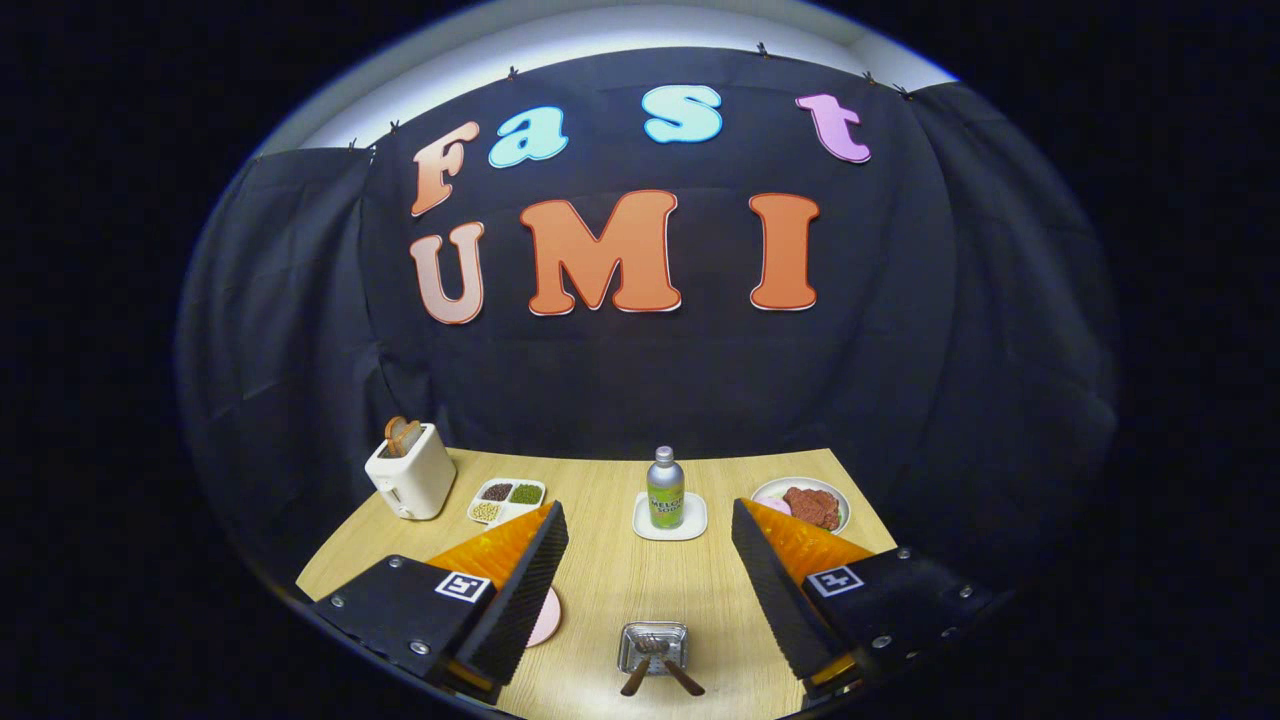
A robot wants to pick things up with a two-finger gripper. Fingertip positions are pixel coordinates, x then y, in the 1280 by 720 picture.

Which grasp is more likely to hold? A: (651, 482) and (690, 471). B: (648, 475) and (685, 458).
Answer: B

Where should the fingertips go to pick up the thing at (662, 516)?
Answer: [[647, 460], [688, 463]]

